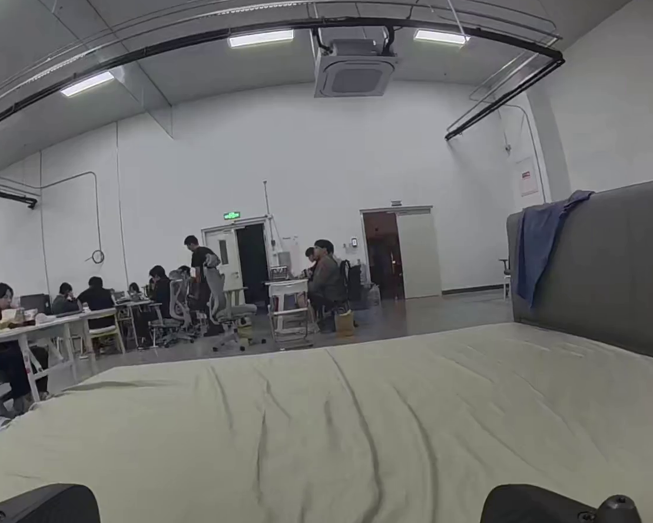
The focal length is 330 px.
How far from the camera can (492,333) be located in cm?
127.8

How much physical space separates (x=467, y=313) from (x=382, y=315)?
1428 millimetres

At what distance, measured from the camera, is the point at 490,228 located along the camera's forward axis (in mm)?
7722

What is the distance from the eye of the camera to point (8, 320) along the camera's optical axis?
5.200ft

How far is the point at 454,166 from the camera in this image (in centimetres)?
767.3

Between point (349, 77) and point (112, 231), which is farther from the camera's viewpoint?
point (112, 231)

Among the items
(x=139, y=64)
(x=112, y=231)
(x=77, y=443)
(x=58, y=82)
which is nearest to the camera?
(x=77, y=443)

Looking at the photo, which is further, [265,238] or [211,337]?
[265,238]

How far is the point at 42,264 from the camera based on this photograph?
6497 millimetres

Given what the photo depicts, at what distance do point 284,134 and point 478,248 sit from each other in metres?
5.201

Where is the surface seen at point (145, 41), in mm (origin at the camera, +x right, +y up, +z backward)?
(-2849, 3905, -4432)

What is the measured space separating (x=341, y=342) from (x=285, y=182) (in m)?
4.527

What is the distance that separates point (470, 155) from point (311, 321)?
6.100 meters

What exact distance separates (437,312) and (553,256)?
14.295 feet

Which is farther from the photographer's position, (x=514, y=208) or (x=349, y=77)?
(x=514, y=208)

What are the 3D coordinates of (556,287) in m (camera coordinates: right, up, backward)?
(0.908, -0.061, -1.135)

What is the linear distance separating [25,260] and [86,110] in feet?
13.852

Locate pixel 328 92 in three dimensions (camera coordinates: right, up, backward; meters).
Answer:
(0.084, 2.370, -4.382)

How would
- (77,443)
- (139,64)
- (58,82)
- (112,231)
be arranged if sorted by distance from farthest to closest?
1. (112,231)
2. (139,64)
3. (58,82)
4. (77,443)

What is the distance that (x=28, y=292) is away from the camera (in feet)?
20.966

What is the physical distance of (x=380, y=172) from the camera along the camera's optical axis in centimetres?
748.7

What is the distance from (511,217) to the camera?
1.434 m

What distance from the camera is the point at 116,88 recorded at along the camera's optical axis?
555.3 cm
